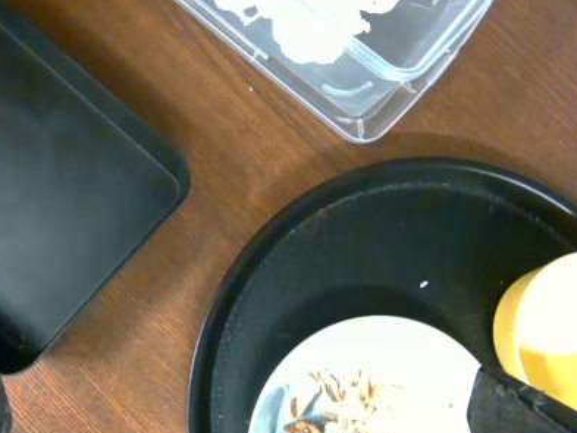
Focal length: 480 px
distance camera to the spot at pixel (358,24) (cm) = 38.3
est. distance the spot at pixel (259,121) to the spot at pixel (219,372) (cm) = 19.1
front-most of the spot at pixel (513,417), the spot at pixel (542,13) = spot at pixel (513,417)
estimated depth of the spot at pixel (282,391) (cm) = 33.5
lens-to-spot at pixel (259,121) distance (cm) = 37.3
